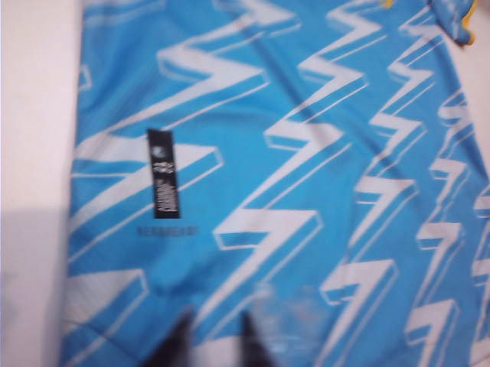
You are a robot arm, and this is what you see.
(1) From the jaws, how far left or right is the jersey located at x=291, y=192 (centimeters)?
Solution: 3.7 to the right
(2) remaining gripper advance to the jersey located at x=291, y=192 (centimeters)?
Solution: 15.2
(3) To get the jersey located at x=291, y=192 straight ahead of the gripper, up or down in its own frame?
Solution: down
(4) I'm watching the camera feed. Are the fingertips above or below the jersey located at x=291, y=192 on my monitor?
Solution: below
